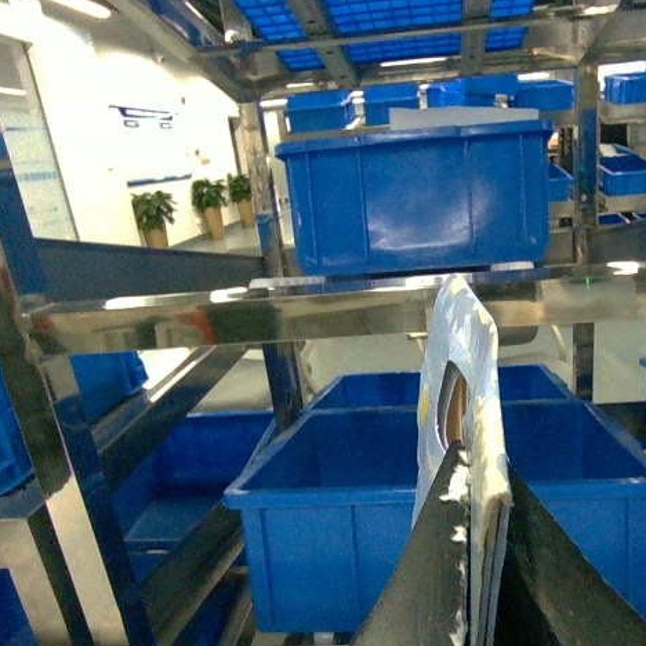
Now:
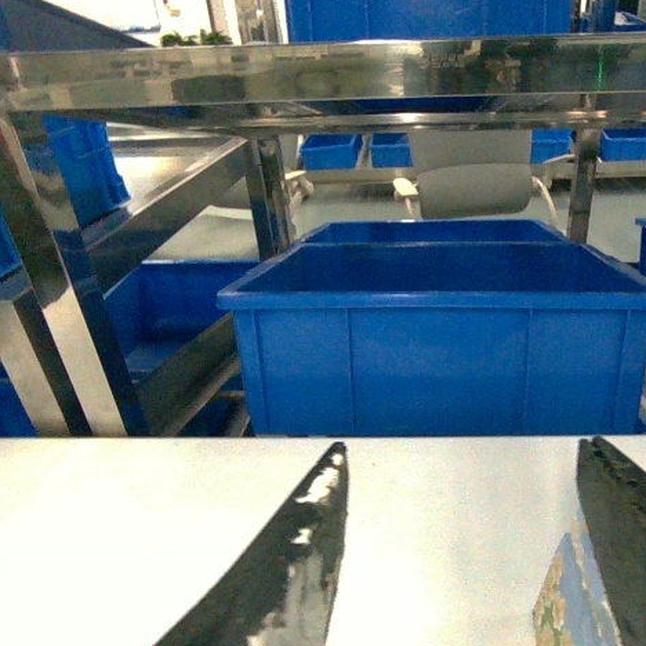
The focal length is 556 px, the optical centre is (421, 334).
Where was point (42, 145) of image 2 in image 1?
[66, 377]
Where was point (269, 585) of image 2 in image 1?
on the gripper
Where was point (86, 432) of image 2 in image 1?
[88, 641]
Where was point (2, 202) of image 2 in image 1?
[25, 431]
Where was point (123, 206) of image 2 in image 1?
[141, 388]
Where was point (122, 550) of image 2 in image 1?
out of view
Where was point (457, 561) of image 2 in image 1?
out of view
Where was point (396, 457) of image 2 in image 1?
out of view
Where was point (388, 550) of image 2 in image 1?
out of view
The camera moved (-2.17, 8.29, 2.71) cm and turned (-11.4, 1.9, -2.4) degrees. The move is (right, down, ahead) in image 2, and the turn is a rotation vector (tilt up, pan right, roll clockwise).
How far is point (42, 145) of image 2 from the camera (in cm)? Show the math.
In image 1: (66, 377)
Lens distortion: too large to triangulate
Estimated depth ~ 44.7 cm
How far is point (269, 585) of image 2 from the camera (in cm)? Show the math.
In image 1: it moves with the camera, so can't triangulate
Estimated depth ~ 6.6 cm
